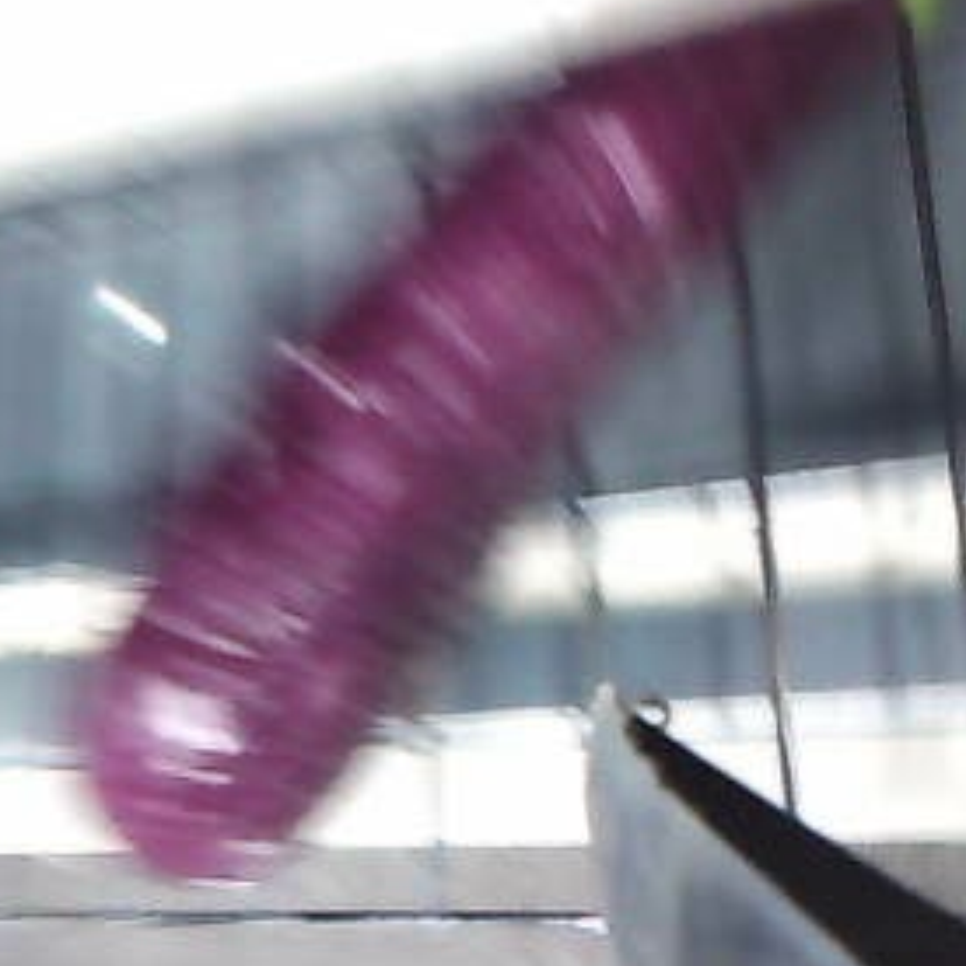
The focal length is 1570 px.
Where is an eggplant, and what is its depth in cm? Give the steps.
Pixel: (400, 432)
Endpoints: (342, 295), (554, 450)
Size in pixels = √((554 − 342)² + (450 − 295)²) = 263 px
Physical size ≈ 3.2 cm
Depth = focal length × physical size ÷ size in pixels = 1570 × 3.2 ÷ 263 = 19.1 cm
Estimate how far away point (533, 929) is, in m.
0.276
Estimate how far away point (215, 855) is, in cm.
18.2
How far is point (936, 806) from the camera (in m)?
0.253
